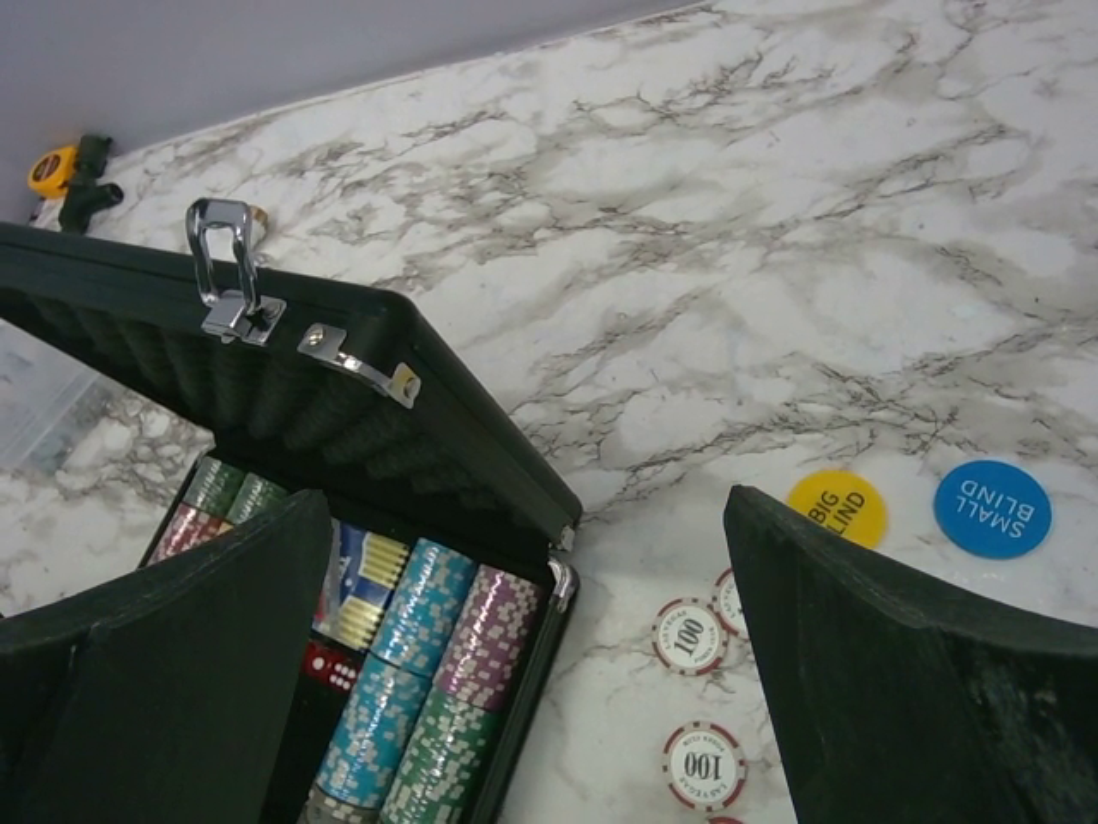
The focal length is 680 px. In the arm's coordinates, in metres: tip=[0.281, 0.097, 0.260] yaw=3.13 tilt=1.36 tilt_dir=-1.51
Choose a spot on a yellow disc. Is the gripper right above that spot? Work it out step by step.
Yellow disc: pixel (836, 498)
Where the gripper would land: (693, 651)
Offset right in the image ≈ 0.085 m
Offset up in the image ≈ 0.072 m
Image right, in the arm's axes = (cos(yaw), sin(yaw)) = (cos(3.13), sin(3.13)) = (-1.000, 0.012)
Image up, in the arm's axes = (-sin(yaw), cos(yaw)) = (-0.012, -1.000)
Move = offset right · image right + offset up · image up = 0.085 · (-1.000, 0.012) + 0.072 · (-0.012, -1.000) = (-0.086, -0.071) m
Target = tip + move = (0.281, 0.097) + (-0.086, -0.071) = (0.195, 0.026) m
Length of the move = √((-0.086)² + (-0.071)²) = 0.112 m
Lined up (within 0.02 m)? 0.112 ≥ 0.02, so no
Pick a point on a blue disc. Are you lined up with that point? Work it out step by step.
Blue disc: pixel (992, 510)
Where the gripper would land: (693, 651)
Offset right in the image ≈ 0.155 m
Offset up in the image ≈ 0.056 m
Image right, in the arm's axes = (cos(yaw), sin(yaw)) = (cos(3.13), sin(3.13)) = (-1.000, 0.012)
Image up, in the arm's axes = (-sin(yaw), cos(yaw)) = (-0.012, -1.000)
Move = offset right · image right + offset up · image up = 0.155 · (-1.000, 0.012) + 0.056 · (-0.012, -1.000) = (-0.156, -0.054) m
Target = tip + move = (0.281, 0.097) + (-0.156, -0.054) = (0.125, 0.043) m
Length of the move = √((-0.156)² + (-0.054)²) = 0.165 m
Lined up (within 0.02 m)? 0.165 ≥ 0.02, so no
